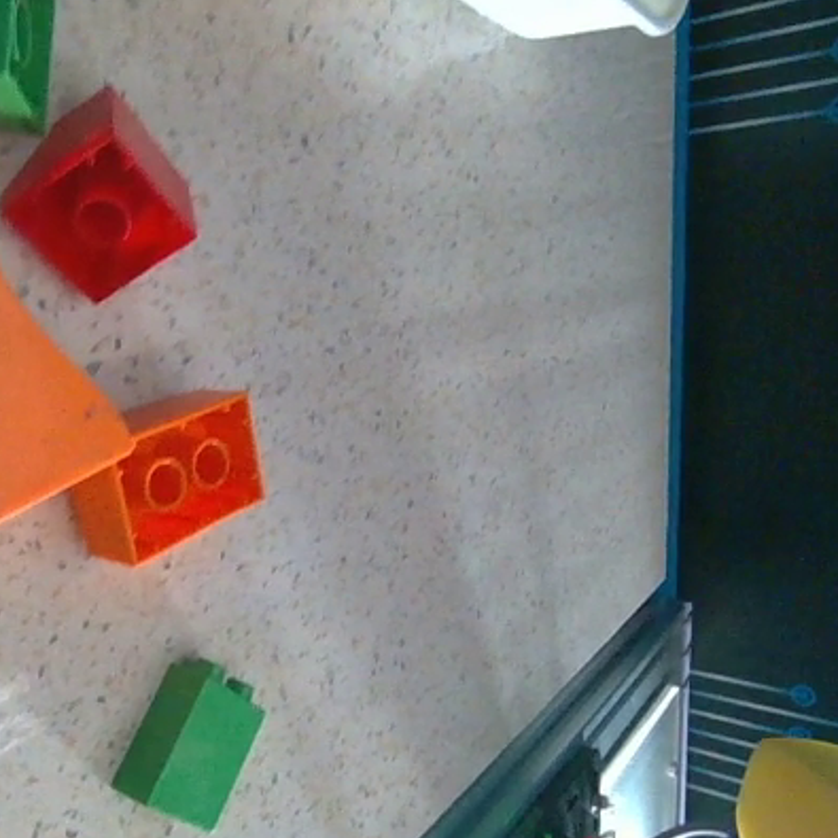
Operator: Is there more horizontal room between the red lego near (100, 200) and the right edge of the photo than between it and the left edge?
(A) yes (B) no
Robot: (A) yes
Operator: Which edge of the photo, right or left, is the red lego near (100, 200) nearer to?
(A) left (B) right
Robot: (A) left
